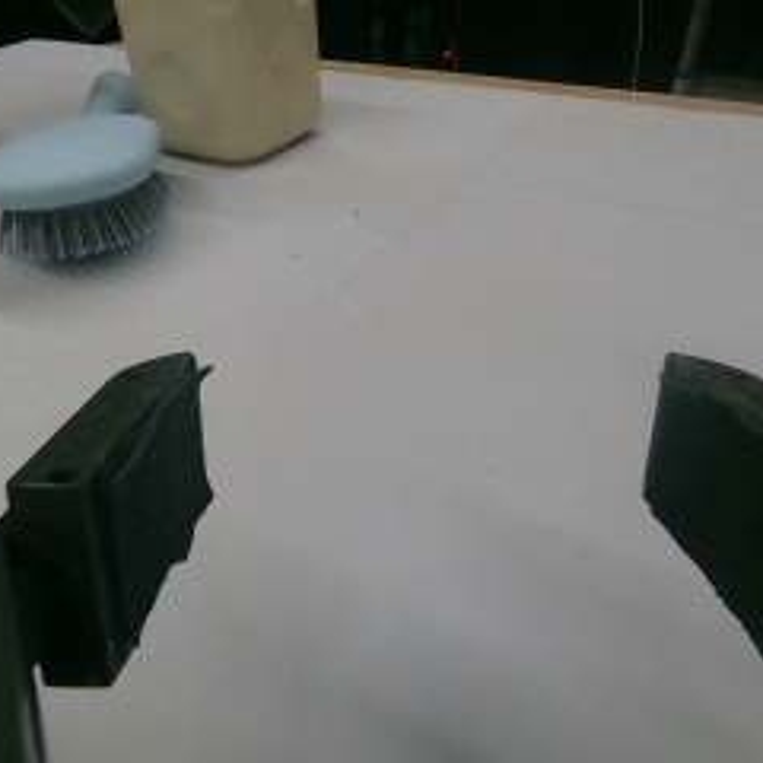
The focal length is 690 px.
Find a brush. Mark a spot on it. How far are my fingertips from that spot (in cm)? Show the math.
Where the fingertips would meet: at (425, 421), depth ~ 11.2 cm
Brush: at (71, 179), depth ~ 24.6 cm
Forward = object depth - fingertip depth = 24.6 - 11.2 = 13.4 cm
Right of the fingertips ~ -11.6 cm
Down from the fingertips ~ -7.9 cm
Total distance = sqrt(forward**2 + right**2 + down**2) = sqrt(13.4**2 + (-11.6)**2 + (-7.9)**2) = 19.4 cm
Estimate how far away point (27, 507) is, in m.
0.066
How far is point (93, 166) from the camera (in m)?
0.250
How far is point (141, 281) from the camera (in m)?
0.271
